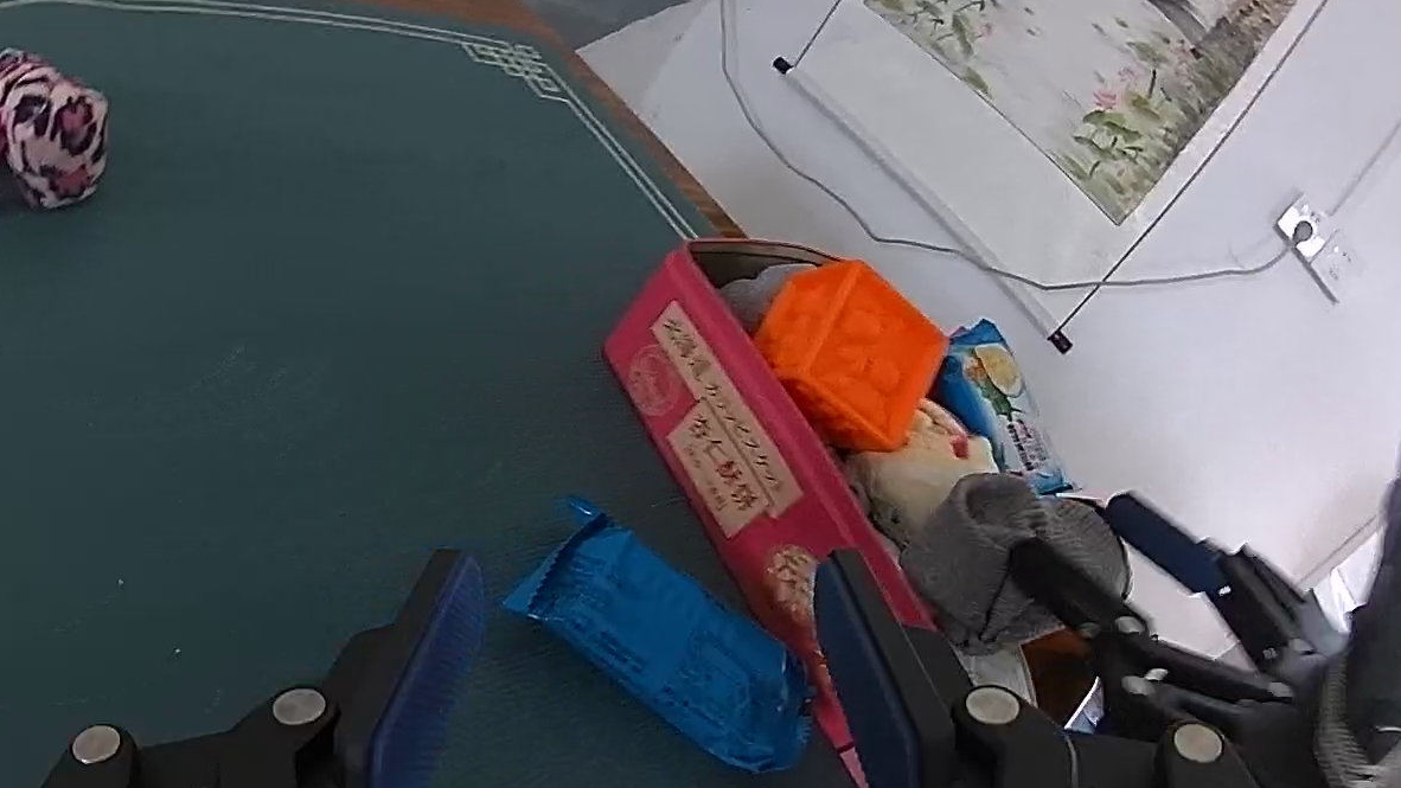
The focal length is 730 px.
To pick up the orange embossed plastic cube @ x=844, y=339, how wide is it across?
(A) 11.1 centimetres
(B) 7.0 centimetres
B
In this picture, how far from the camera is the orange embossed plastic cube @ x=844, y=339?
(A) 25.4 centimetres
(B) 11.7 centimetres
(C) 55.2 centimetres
A
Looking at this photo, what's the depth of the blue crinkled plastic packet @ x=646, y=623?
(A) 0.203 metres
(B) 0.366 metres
A
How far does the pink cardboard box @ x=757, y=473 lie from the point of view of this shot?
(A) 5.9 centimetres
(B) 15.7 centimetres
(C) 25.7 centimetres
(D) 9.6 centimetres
C
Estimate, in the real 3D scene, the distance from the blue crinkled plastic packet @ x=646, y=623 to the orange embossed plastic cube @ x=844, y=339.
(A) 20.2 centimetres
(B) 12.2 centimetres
B
